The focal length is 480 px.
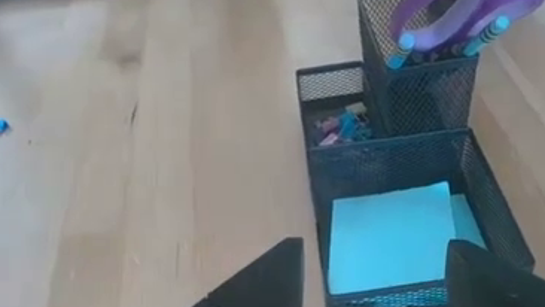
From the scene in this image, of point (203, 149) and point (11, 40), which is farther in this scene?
point (11, 40)

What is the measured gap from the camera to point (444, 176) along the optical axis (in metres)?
0.304

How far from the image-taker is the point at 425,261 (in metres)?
0.266

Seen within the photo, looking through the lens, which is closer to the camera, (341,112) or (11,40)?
(341,112)

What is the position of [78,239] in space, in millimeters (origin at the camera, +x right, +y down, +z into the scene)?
(-132, 60, 346)

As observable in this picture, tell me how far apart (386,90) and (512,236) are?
10.5 centimetres

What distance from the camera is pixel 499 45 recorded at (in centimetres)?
41.9

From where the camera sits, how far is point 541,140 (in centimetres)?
33.1

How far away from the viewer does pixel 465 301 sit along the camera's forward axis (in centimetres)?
8.9

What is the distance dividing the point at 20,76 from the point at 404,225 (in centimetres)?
41.7

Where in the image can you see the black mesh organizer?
(398,222)

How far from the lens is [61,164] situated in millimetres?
406

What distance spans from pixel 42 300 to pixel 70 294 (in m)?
0.018

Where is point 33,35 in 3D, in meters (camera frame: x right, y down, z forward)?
(-0.260, -0.129, 0.576)

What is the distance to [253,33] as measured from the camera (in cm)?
50.2

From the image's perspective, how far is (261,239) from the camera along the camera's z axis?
0.316 metres

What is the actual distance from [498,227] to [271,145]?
18.4cm

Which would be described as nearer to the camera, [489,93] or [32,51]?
[489,93]
